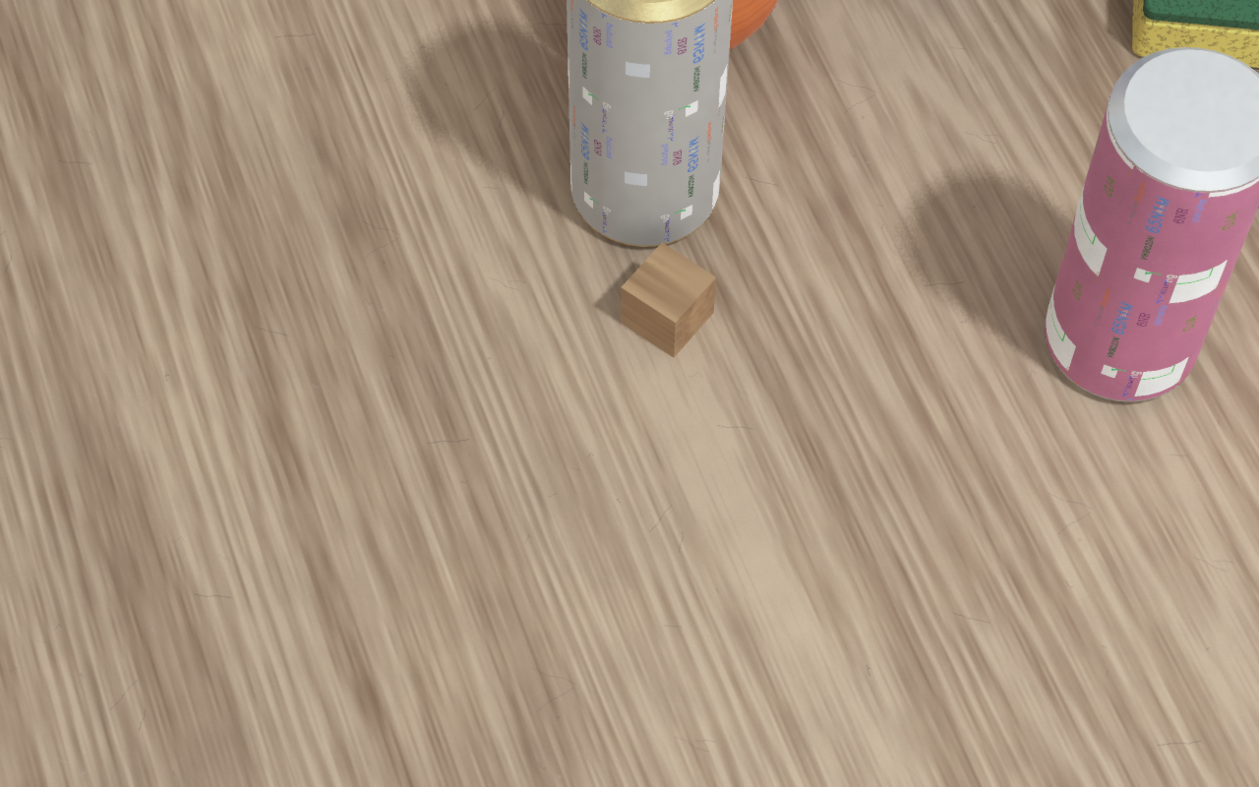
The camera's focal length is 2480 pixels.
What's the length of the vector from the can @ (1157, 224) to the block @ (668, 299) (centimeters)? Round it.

17 centimetres.

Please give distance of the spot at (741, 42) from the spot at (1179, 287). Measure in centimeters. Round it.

20 centimetres.

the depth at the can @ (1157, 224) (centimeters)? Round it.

75 centimetres.

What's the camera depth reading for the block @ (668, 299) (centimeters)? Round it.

84 centimetres.

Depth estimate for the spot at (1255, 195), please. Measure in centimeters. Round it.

74 centimetres.

